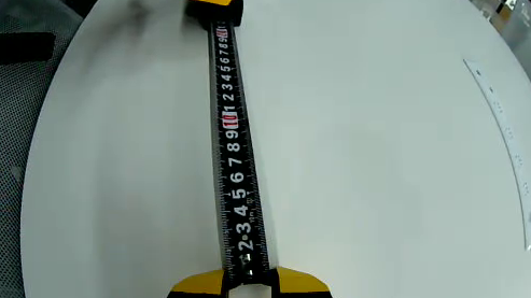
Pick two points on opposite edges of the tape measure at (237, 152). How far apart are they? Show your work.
Physical span ≈ 2.2 cm
Edges: (214, 155), (252, 151)
Apparent span = √((252 − 214)² + (155 − 151)²) = 38 px
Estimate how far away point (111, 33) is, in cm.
21.2
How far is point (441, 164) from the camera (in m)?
0.153
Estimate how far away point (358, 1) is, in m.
0.236
